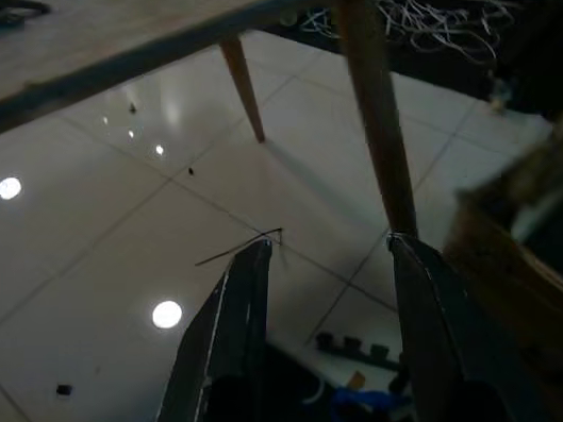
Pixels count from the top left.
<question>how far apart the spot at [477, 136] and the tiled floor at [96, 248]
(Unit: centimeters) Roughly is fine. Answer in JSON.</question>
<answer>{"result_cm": 101}</answer>
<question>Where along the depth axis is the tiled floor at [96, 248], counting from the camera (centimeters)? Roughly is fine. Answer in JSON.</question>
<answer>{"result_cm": 103}</answer>
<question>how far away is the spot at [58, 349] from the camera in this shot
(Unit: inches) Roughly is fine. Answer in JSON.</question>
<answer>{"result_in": 35}</answer>
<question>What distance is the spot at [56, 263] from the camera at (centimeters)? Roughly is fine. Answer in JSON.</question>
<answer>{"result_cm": 102}</answer>
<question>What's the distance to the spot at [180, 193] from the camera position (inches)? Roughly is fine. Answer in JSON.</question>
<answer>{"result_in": 43}</answer>
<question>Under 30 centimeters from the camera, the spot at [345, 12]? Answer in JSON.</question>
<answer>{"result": false}</answer>
